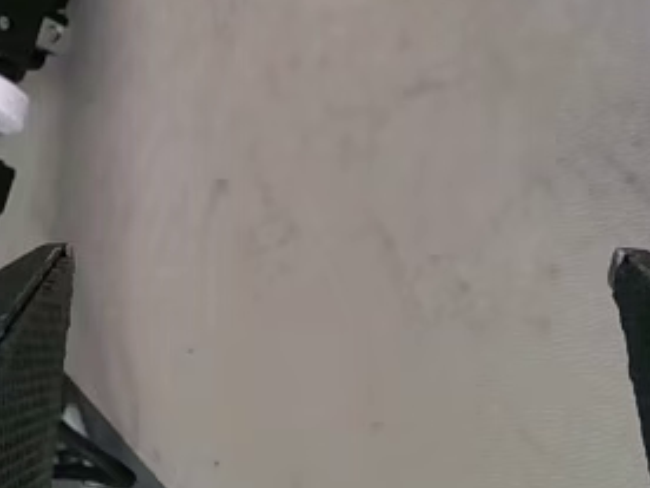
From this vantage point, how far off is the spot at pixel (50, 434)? The spot at pixel (50, 434) sits about 3.7 in away.
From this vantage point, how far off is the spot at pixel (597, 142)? The spot at pixel (597, 142) sits about 6.0 in away.
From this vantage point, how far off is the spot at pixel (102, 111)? The spot at pixel (102, 111) sits about 11.9 in away.
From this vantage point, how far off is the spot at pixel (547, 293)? The spot at pixel (547, 293) sits about 6.3 in away.
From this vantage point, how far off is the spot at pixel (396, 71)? The spot at pixel (396, 71) sits about 7.5 in away.
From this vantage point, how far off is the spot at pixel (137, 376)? The spot at pixel (137, 376) sits about 11.1 in away.
